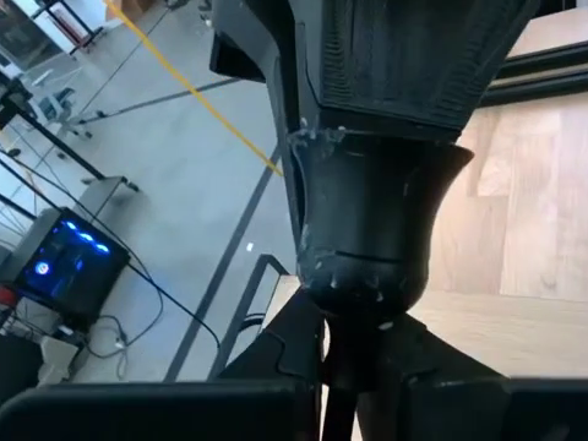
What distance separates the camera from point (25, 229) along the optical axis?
8.319 feet

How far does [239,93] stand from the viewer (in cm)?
298.3

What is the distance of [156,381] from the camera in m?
1.694

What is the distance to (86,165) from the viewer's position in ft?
9.623

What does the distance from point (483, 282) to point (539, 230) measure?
0.079m

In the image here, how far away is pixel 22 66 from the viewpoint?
15.848 feet

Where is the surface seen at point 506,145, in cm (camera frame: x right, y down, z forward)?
(26.1, -9.3, 48.9)

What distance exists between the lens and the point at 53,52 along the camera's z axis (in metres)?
5.180

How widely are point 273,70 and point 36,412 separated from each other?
7.8cm

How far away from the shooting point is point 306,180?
7.4 cm

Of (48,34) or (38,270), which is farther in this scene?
(48,34)

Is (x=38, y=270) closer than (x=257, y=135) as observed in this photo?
Yes

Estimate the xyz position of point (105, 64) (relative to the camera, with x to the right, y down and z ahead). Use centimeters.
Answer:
(-242.1, -201.0, 505.3)

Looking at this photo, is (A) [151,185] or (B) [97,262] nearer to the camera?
(B) [97,262]

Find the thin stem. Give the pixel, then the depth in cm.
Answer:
(341,349), 8.0 cm

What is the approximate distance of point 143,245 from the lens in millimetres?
2383

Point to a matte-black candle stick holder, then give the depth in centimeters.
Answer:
(376, 221), 7.2 centimeters

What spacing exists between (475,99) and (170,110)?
365.9 cm

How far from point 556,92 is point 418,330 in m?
0.547
